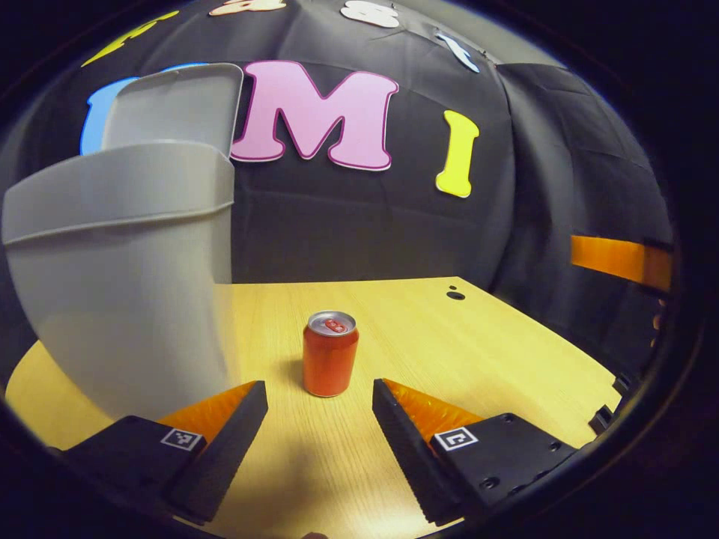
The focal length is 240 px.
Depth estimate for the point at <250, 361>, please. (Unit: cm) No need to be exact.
31 cm

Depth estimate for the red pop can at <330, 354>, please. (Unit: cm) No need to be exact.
24 cm

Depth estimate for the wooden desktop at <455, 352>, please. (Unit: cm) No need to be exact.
40 cm

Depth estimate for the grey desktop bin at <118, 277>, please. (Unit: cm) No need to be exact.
8 cm

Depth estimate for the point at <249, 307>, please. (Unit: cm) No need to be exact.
46 cm

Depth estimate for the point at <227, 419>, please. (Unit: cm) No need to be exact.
8 cm

